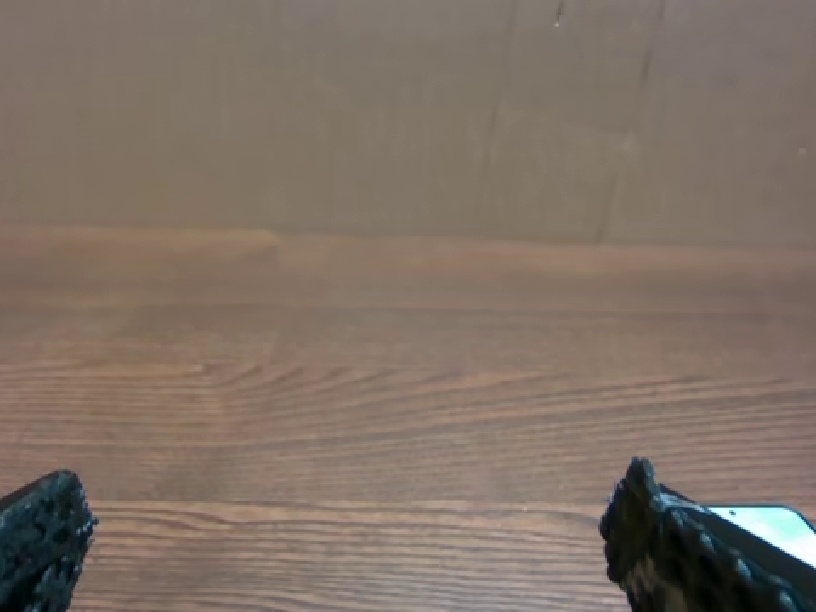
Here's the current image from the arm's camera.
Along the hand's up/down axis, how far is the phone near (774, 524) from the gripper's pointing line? down: 6.2 inches
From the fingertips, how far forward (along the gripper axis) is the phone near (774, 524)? around 5.4 inches
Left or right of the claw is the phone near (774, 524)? right
